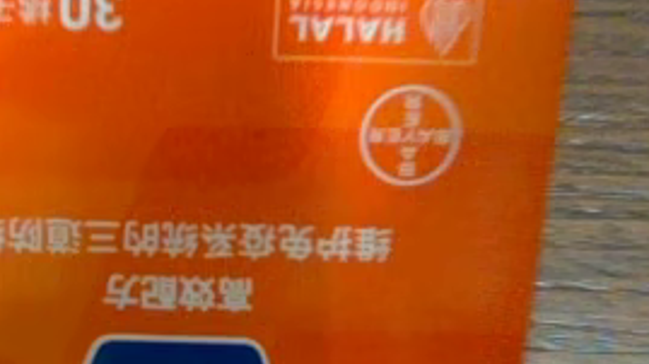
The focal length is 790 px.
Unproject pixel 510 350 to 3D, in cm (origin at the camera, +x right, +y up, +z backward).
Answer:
(1.7, -1.6, -7.7)

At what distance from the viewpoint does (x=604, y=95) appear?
0.117m

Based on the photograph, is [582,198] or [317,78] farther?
[582,198]

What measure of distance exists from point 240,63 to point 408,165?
0.68 inches

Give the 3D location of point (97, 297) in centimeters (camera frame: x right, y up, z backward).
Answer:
(-2.0, -1.0, -6.8)

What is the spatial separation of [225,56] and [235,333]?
25mm

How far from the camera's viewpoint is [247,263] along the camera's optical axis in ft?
0.231

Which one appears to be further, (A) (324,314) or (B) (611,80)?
(B) (611,80)

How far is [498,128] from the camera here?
7.3cm

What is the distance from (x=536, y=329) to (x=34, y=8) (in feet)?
0.280

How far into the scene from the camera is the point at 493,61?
0.072 meters

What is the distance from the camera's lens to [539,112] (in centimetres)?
7.4

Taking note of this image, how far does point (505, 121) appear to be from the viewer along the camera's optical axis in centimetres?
7.3

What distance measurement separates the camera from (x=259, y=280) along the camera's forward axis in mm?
71

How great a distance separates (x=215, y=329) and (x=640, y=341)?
0.076 m

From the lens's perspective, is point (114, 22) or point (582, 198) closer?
point (114, 22)

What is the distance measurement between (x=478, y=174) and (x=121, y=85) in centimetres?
3.2

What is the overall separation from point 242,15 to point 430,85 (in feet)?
0.057

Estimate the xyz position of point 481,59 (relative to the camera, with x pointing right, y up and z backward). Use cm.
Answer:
(1.3, 1.0, -7.2)

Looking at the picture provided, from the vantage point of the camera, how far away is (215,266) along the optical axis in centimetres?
7.0

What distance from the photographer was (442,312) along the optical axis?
75mm
